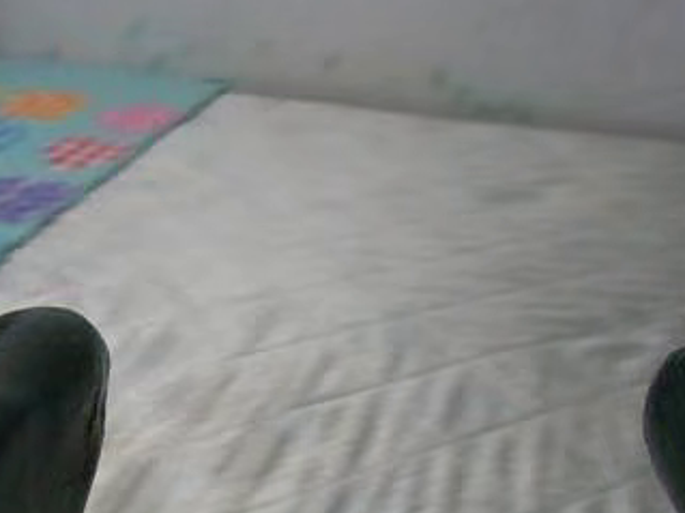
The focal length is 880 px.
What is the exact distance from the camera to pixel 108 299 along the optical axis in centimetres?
89.3

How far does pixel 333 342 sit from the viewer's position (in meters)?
0.834

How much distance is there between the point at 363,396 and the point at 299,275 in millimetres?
228

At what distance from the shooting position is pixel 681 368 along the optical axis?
10.1cm

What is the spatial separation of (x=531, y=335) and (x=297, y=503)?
0.330m

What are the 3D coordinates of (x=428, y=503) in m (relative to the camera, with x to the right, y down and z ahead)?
(0.064, 0.185, 0.641)

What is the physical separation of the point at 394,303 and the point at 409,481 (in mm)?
273

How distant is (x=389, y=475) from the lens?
0.666 metres

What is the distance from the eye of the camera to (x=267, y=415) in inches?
28.75

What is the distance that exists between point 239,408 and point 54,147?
2.266 feet

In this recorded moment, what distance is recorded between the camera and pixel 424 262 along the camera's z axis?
988 mm

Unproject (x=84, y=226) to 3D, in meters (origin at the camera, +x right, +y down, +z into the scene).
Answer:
(-0.308, -0.035, 1.049)

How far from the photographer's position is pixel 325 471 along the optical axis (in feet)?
2.193

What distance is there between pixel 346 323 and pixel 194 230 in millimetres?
271

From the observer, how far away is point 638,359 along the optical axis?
32.59 inches

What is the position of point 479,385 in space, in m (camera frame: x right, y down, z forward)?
(0.124, 0.117, 0.781)

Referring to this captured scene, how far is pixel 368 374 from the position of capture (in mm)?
788

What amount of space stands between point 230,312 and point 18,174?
474 millimetres
